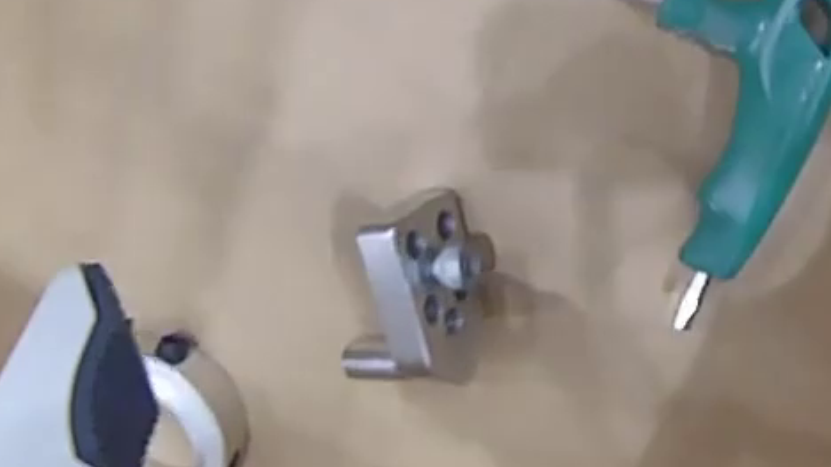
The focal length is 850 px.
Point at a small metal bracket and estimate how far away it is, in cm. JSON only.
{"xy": [423, 290], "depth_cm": 17.6}
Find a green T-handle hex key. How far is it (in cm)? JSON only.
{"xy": [780, 84], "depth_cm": 15.7}
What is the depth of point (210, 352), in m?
0.22
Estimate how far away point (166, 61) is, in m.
0.20
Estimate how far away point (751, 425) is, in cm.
19.7
